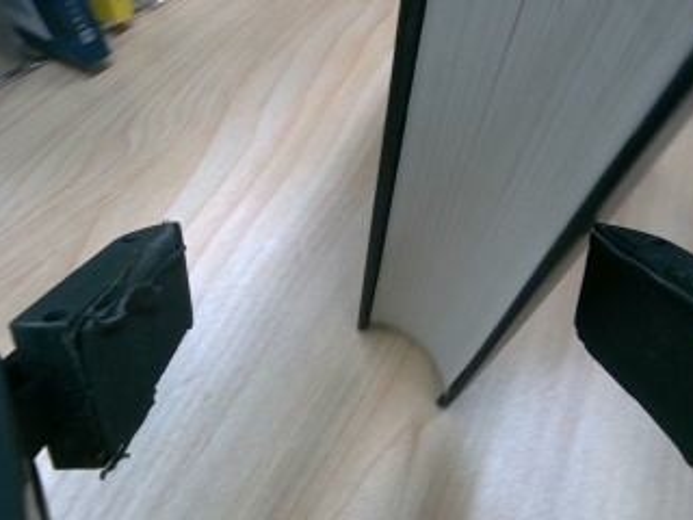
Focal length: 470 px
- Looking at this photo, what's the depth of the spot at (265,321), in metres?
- Approx. 0.15 m.
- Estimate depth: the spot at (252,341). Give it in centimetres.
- Approx. 15 cm.
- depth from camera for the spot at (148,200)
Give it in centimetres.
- Approx. 18 cm.
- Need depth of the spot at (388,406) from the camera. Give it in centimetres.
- Approx. 14 cm.
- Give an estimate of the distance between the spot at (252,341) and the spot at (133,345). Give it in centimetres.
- Approx. 8 cm.
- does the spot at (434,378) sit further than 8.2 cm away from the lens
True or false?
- True.
